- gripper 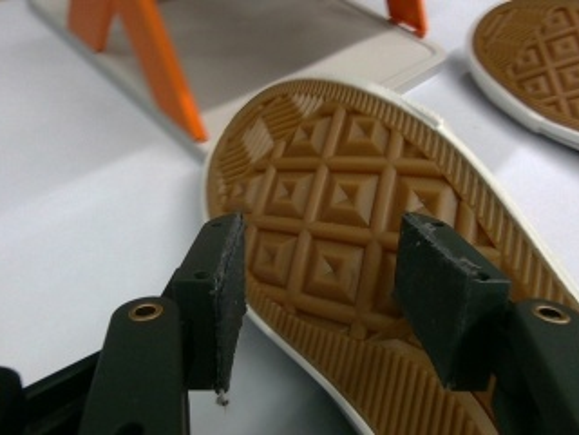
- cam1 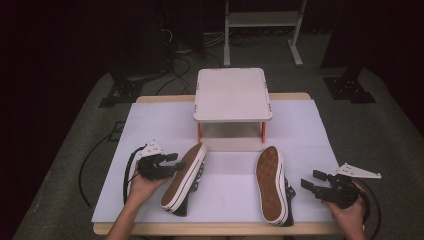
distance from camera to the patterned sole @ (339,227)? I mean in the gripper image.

13.3 centimeters.

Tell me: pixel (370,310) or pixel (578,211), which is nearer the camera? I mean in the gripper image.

Pixel (370,310).

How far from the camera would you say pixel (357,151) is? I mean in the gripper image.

15.1 centimeters.

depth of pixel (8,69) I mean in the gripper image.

24.8 centimeters.

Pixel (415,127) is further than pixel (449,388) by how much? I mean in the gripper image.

6.2 centimeters.

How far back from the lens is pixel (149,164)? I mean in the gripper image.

21.4 centimeters.

